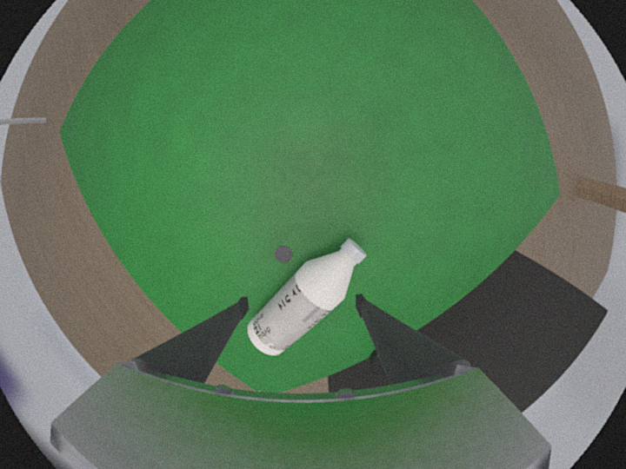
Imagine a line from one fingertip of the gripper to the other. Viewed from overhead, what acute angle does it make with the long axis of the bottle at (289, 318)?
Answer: 48°
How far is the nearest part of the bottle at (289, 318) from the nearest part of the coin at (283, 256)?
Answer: 0.021 m
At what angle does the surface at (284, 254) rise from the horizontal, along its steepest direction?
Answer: 0°
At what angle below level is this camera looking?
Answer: 72°
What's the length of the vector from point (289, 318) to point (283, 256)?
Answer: 0.085 m
